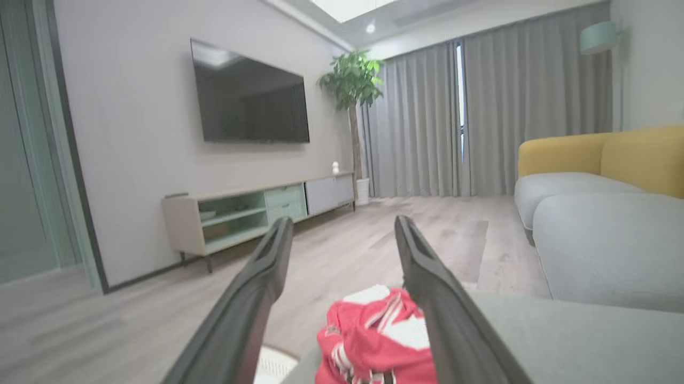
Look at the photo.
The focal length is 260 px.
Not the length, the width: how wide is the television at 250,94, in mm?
710 mm
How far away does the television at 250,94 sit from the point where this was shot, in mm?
2213 mm
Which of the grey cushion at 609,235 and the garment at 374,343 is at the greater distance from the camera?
the grey cushion
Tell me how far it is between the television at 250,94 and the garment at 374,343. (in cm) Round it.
235 cm
